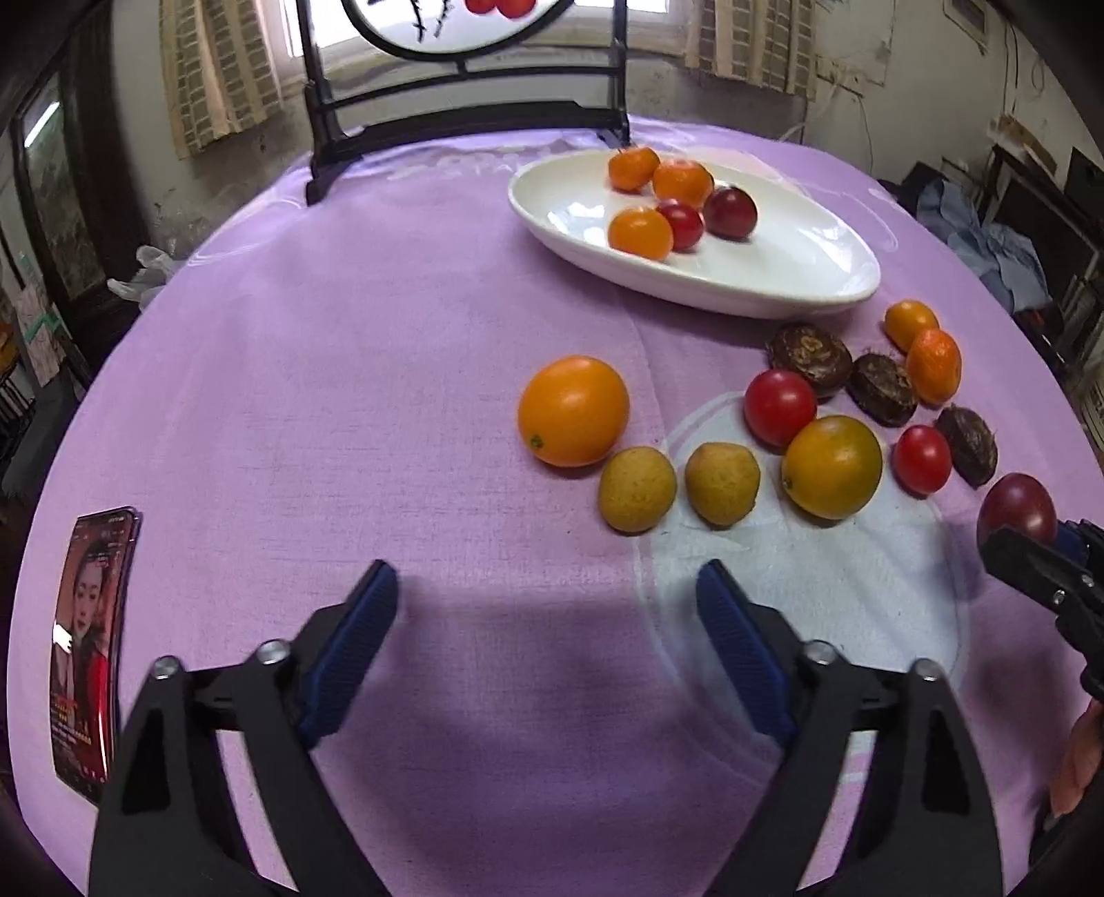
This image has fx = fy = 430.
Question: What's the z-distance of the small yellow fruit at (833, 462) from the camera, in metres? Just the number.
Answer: 0.118

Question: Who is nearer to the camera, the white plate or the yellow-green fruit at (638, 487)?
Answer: yellow-green fruit

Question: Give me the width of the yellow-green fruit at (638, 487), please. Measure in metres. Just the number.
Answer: 0.024

